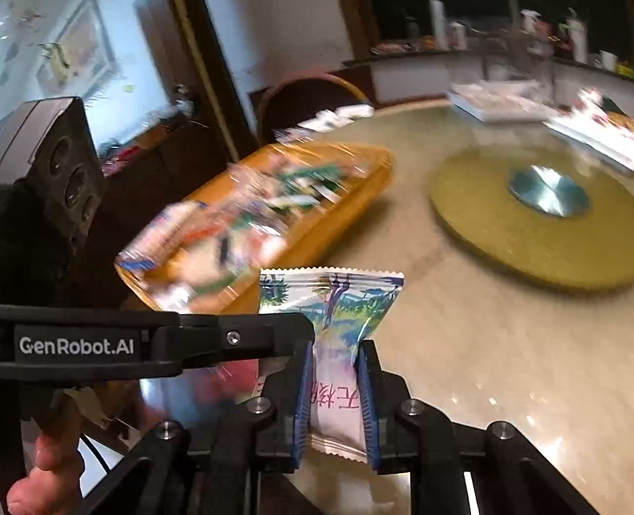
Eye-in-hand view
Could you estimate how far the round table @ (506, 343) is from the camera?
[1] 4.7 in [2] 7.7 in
[2]
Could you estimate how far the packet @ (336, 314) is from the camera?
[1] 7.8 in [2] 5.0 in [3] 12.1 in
[2]
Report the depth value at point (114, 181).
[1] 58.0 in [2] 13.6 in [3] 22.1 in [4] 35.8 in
[4]
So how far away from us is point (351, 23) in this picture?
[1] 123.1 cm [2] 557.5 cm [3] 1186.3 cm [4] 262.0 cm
[1]
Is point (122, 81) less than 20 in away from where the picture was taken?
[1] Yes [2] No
[2]
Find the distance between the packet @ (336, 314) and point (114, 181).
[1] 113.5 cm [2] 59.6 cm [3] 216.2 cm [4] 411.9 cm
[1]
